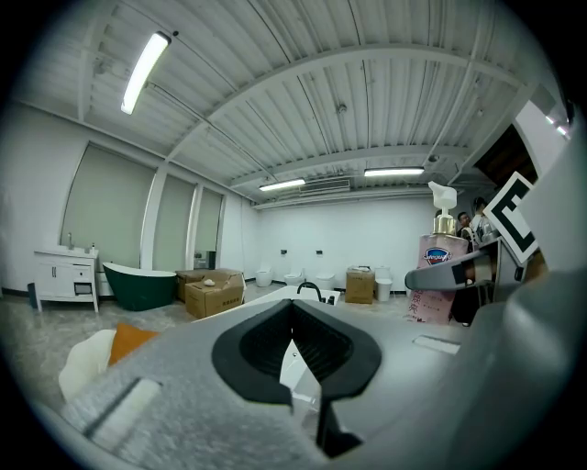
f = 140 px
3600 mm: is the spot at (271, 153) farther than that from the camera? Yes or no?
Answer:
No.
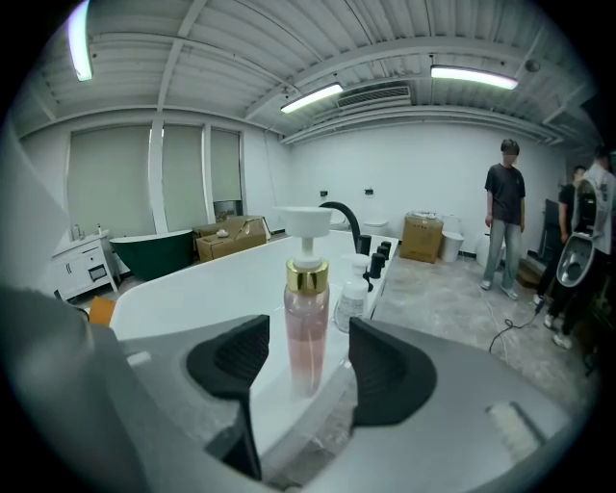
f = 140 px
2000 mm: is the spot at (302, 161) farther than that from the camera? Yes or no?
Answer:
Yes.
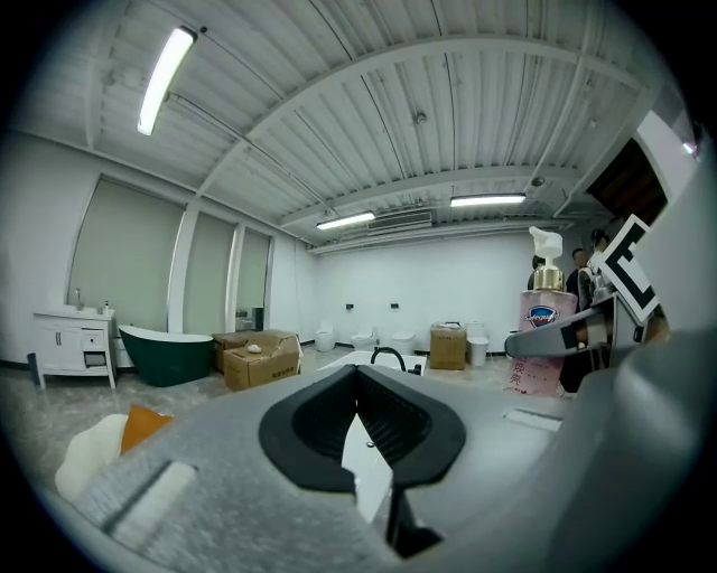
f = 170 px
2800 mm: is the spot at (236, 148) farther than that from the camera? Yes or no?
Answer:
No.
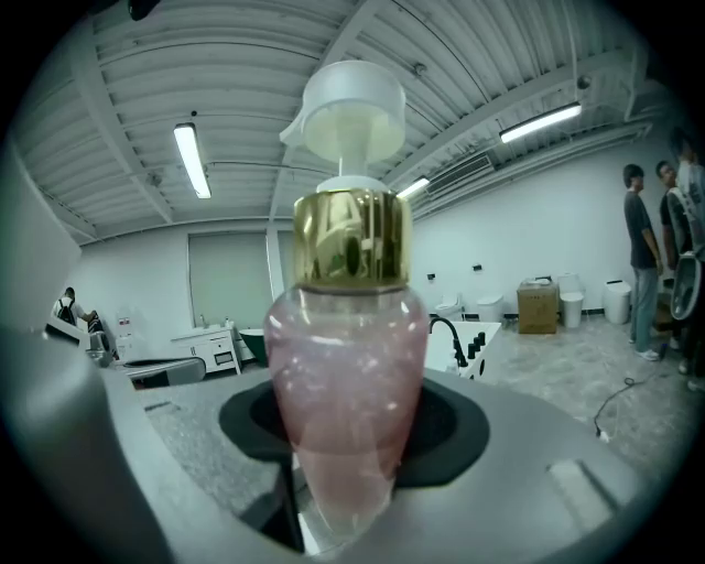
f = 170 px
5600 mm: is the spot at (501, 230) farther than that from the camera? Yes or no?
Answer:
No.
